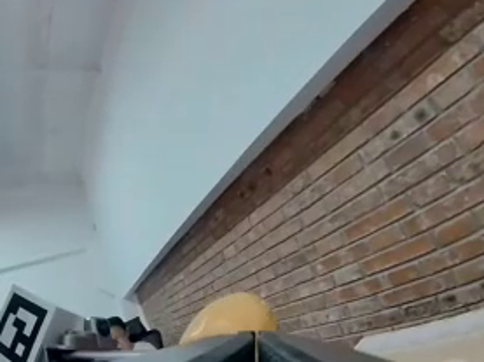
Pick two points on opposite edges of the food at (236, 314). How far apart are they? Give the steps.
True span ~ 6.3 cm
Endpoints: (191, 321), (271, 309)
Span in the image = sqrt((271 - 191)**2 + (321 - 309)**2) = 81 px
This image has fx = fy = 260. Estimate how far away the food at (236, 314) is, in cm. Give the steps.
Depth = focal length * true span / span in the image = 260 * 6.3 / 81 = 20.2 cm
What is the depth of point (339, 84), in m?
0.737
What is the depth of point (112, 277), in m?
2.744
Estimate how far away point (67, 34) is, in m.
1.573
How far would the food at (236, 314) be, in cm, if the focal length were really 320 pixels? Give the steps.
Depth = focal length * true span / span in the image = 320 * 6.3 / 81 = 24.9 cm
